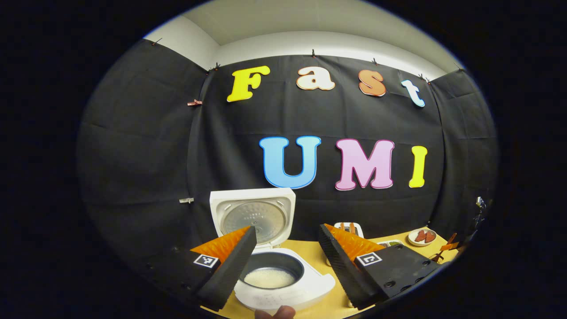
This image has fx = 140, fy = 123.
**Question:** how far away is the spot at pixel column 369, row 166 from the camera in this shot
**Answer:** 67.0 cm.

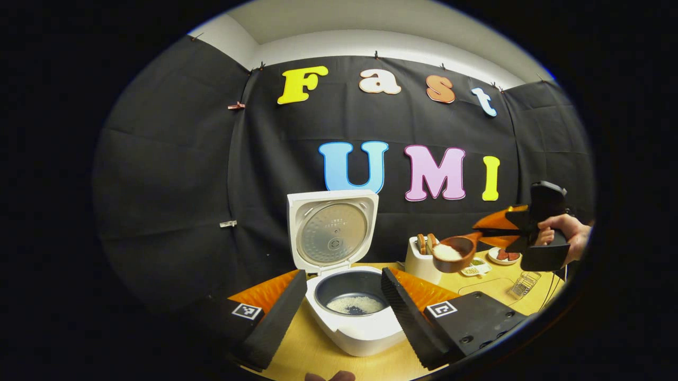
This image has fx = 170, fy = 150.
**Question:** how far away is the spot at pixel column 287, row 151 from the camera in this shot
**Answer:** 79.0 cm.

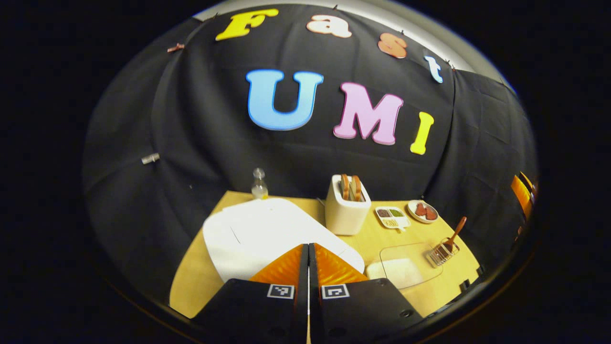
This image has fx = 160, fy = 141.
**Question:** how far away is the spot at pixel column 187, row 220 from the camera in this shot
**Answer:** 69.9 cm.

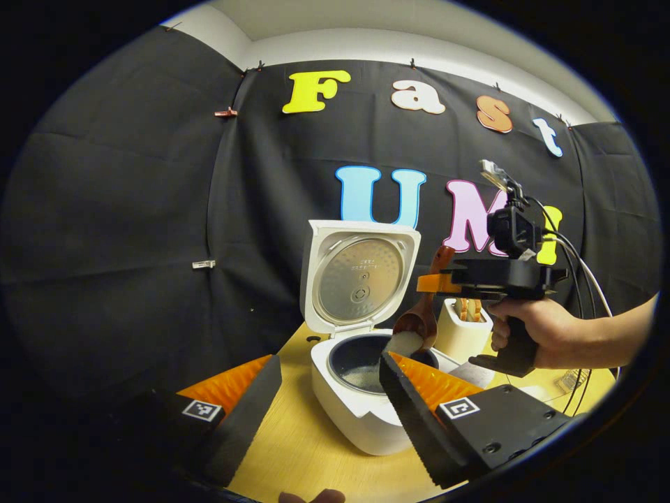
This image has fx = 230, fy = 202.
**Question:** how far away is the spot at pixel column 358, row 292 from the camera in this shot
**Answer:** 43.3 cm.

